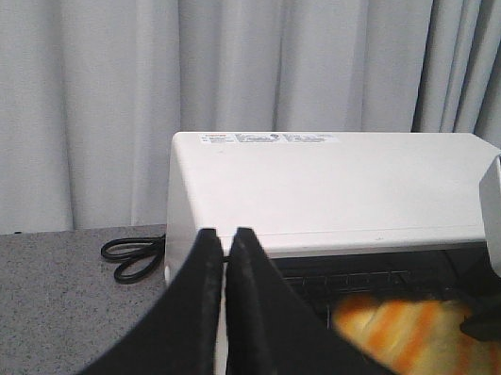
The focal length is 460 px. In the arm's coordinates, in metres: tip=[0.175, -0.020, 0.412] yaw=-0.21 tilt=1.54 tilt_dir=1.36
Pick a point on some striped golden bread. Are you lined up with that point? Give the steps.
Striped golden bread: at (413, 337)
Going straight down, the gripper lands: below the image
Gap right in the image: about 0.143 m
Gap up in the image: about 0.168 m
Image right, in the arm's axes = (cos(yaw), sin(yaw)) = (cos(-0.21), sin(-0.21)) = (0.978, -0.208)
Image up, in the arm's axes = (-sin(yaw), cos(yaw)) = (0.208, 0.978)
Move = gap right * image right + gap up * image up = 0.143 * (0.978, -0.208) + 0.168 * (0.208, 0.978) = (0.175, 0.135) m
Target = tip + move = (0.175, -0.020) + (0.175, 0.135) = (0.350, 0.115) m
Length of the move = sqrt(0.175^2 + 0.135^2) = 0.221 m
Lined up (within 0.02 m)? 0.221 >= 0.02, so no
